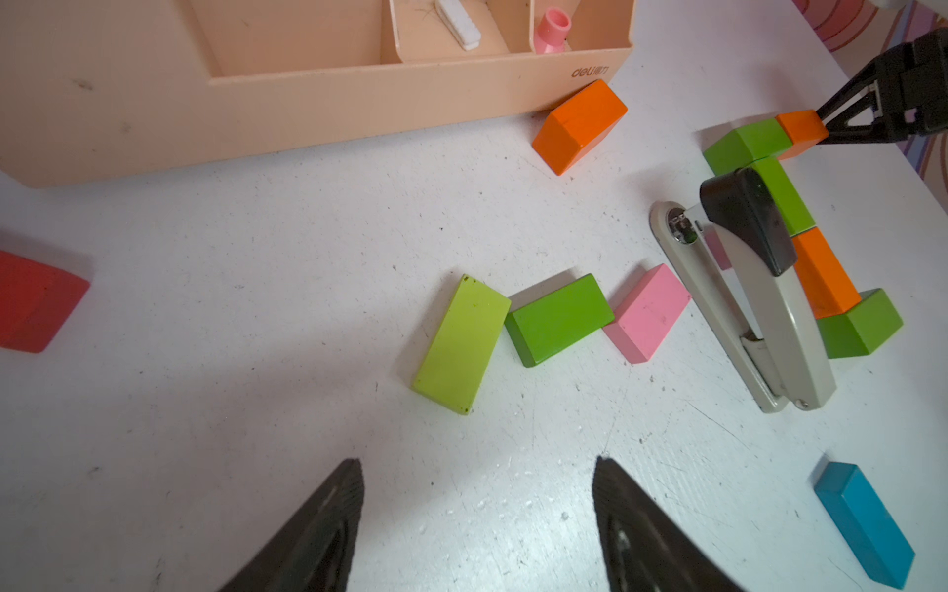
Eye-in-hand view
(1) Lateral shift needed to align the end effector with the green brick at (571,313)? Answer in a sentence.
Solution: Seen from the wrist camera, the green brick at (571,313) is offset from the fingertips by 2.1in to the right.
(2) distance gripper fingertips→the chunky orange wooden brick at (580,122)? Answer in a sentence.
Solution: From the fingertips, the distance to the chunky orange wooden brick at (580,122) comes to 7.9in.
(3) After going 11in forward, am I still short of the pink brick at (650,309)?
Solution: no
(4) What is the forward (approach-axis) distance from the jaw tips to the green brick at (571,313)? Answer in a sentence.
Solution: Moving straight along its axis, the tool tip reaches the level of the green brick at (571,313) after 3.8in.
